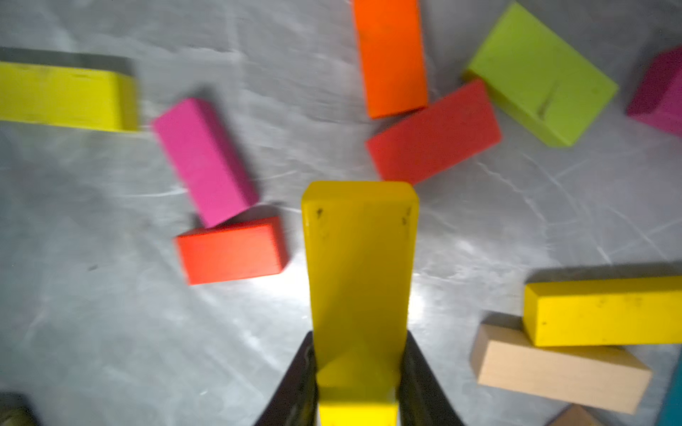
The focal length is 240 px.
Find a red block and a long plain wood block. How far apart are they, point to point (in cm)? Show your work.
Red block: pixel (451, 130), depth ~ 11.6 cm
Long plain wood block: pixel (593, 376), depth ~ 13.8 cm
Offset across the image ~ 15.6 cm
Depth offset = 13.8 - 11.6 = 2.2 cm
Straight-line distance = sqrt(offset across the image**2 + depth offset**2) = sqrt(15.6**2 + 2.2**2) = 15.8 cm
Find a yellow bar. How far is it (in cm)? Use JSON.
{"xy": [65, 96], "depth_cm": 12.9}
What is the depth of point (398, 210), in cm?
6.1
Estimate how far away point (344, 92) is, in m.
0.13
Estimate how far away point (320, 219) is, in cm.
6.2
